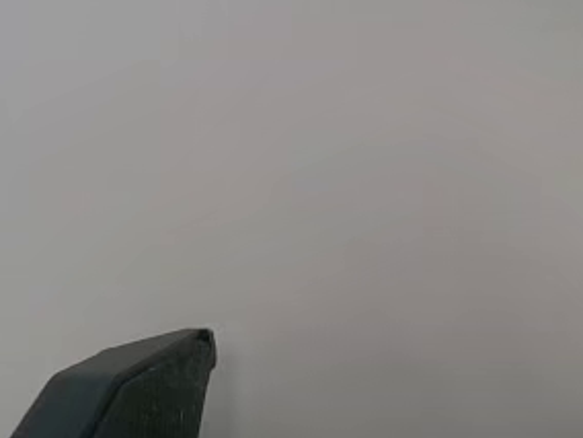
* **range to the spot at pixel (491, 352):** 11 cm
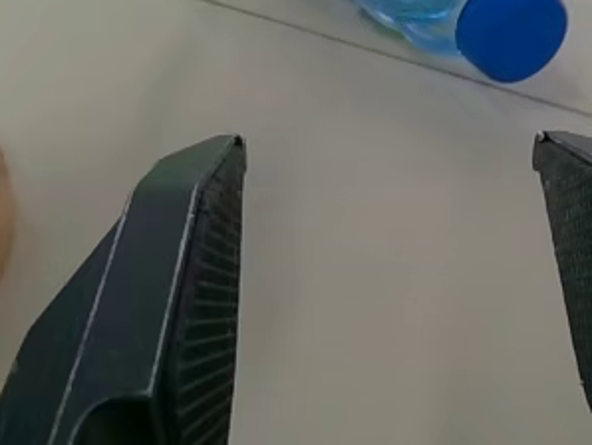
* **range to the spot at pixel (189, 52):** 33 cm
